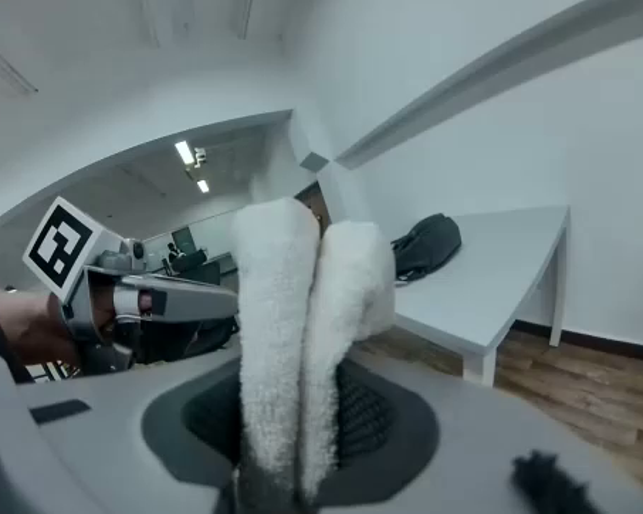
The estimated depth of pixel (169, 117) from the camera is 1.38 metres.
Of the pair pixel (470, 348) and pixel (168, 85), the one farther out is pixel (168, 85).
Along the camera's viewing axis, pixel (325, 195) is 2.30 metres out.
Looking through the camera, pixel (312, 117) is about 1.88 metres away.
